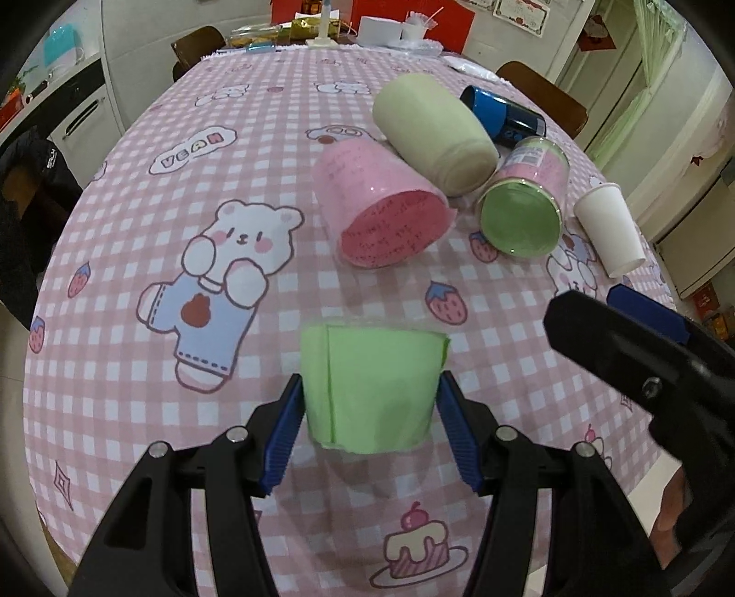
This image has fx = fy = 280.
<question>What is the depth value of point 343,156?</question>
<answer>14.7 cm.</answer>
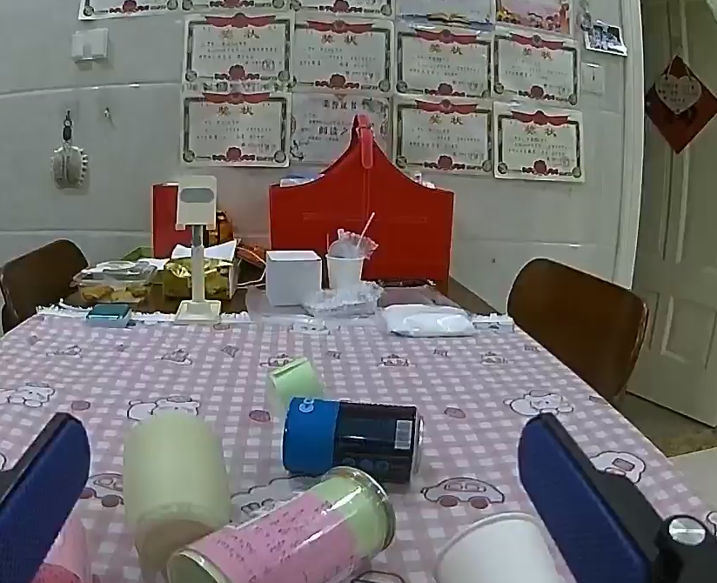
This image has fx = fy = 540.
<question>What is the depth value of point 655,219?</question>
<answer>217.9 cm.</answer>
